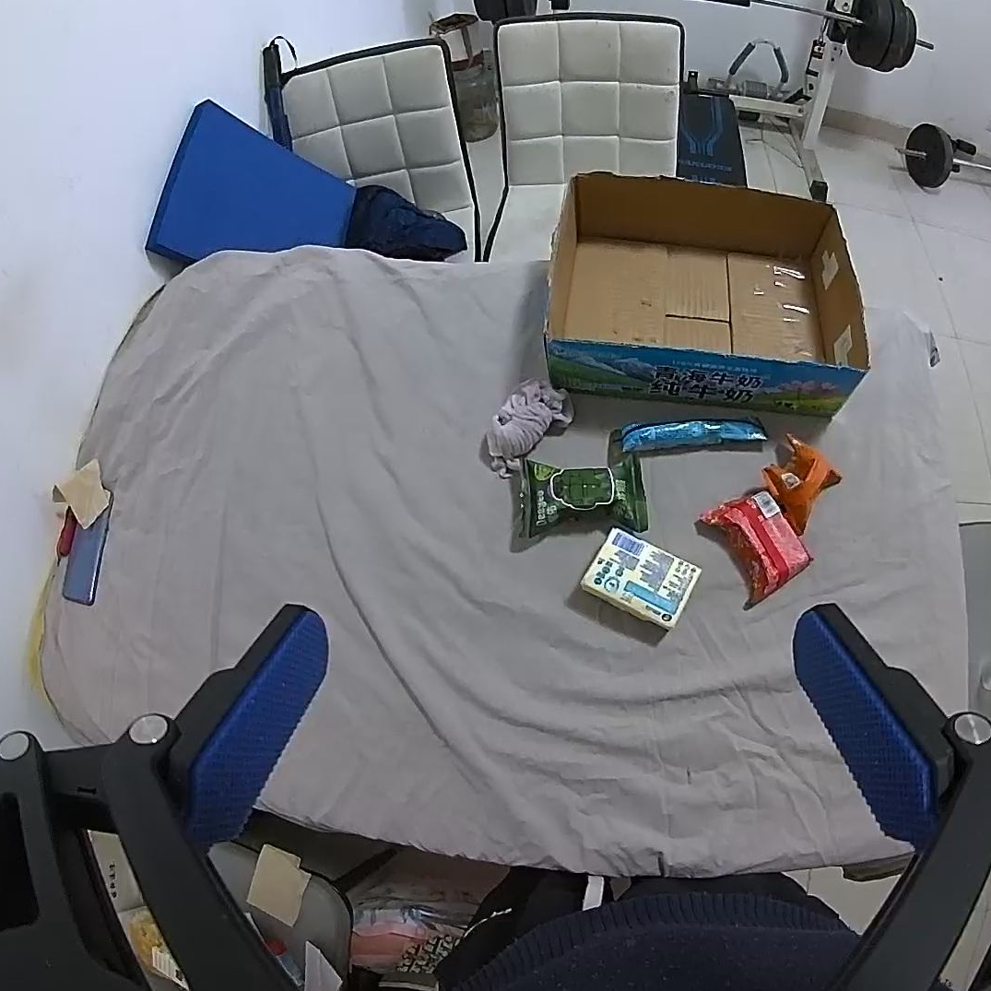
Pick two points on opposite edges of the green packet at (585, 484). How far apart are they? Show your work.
True size: about 12.3 cm
Edges: (519, 487), (642, 482)
Apparent size = sqrt((642 - 519)^2 + (487 - 482)^2) = 123 px
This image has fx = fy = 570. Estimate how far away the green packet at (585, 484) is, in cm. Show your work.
Distance = focal length * true size / apparent size = 570 * 12.3 / 123 = 57.0 cm
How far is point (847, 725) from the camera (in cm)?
9.0
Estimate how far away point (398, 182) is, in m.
1.185
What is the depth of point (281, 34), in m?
0.919
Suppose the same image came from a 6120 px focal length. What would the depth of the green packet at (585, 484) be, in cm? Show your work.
Distance = focal length * true size / apparent size = 6120 * 12.3 / 123 = 612.0 cm
